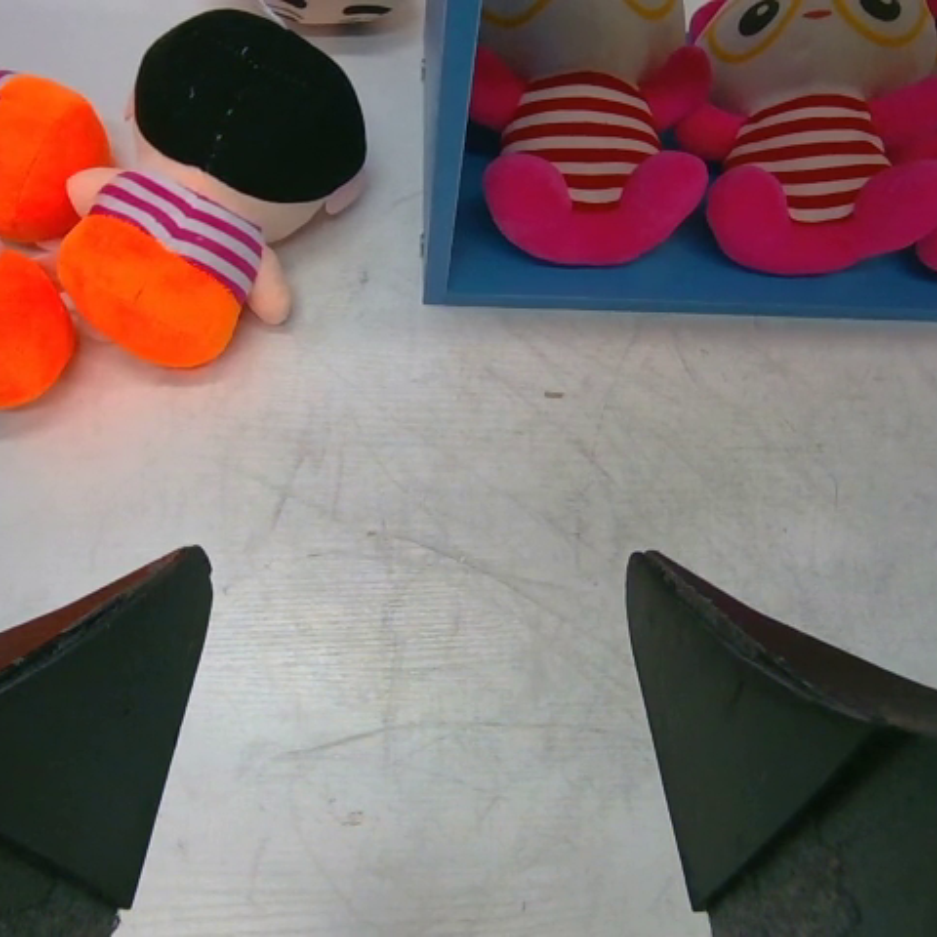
Seen from the camera, to align the gripper with the plush toy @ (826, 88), should I move the plush toy right or left?
Left.
Was the camera aimed too far left to have the plush toy centred?
Yes.
In the camera's view, which direction should the gripper travel to get farther from the doll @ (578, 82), left or right?
Left.
